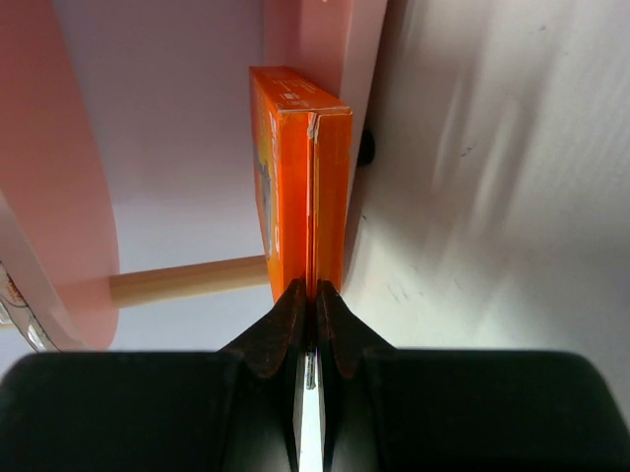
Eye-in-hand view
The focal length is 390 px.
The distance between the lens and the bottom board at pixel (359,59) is 18 cm.
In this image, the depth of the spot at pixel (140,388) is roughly 3 cm.
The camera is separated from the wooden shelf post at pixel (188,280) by 34 cm.
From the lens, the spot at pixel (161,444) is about 3 cm away.
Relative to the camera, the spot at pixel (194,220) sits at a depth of 42 cm.
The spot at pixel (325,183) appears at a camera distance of 12 cm.
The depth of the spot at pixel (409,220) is 19 cm.
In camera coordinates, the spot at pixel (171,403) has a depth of 3 cm.
